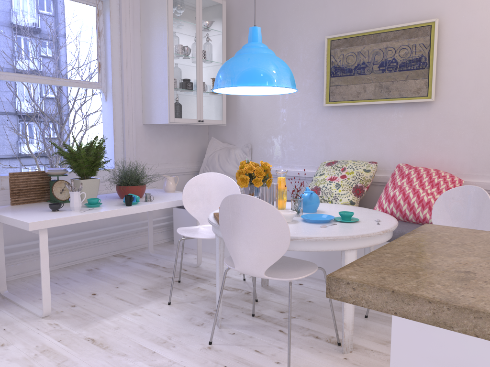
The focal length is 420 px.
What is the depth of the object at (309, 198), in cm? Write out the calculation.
Edge pixels: (307, 186), (310, 213)
Physical span ≈ 17.2 cm
Apparent span = sqrt((310 - 307)^2 + (213 - 186)^2) = 27 px
Distance from the camera = focal length * physical span / apparent span = 420 * 17.2 / 27 = 267.6 cm
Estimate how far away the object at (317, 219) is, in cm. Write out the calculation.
Edge pixels: (300, 217), (334, 217)
Physical span ≈ 19.6 cm
Apparent span = 334 - 300 = 34 px
Distance from the camera = focal length * physical span / apparent span = 420 * 19.6 / 34 = 242.1 cm
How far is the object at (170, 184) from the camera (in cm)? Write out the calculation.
Edge pixels: (167, 175), (167, 192)
Physical span ≈ 15.4 cm
Apparent span = 192 - 175 = 17 px
Distance from the camera = focal length * physical span / apparent span = 420 * 15.4 / 17 = 380.5 cm
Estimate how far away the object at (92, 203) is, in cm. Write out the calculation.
Edge pixels: (84, 204), (102, 202)
Physical span ≈ 12.5 cm
Apparent span = sqrt((102 - 84)^2 + (204 - 202)^2) = 18 px
Distance from the camera = focal length * physical span / apparent span = 420 * 12.5 / 18 = 291.7 cm
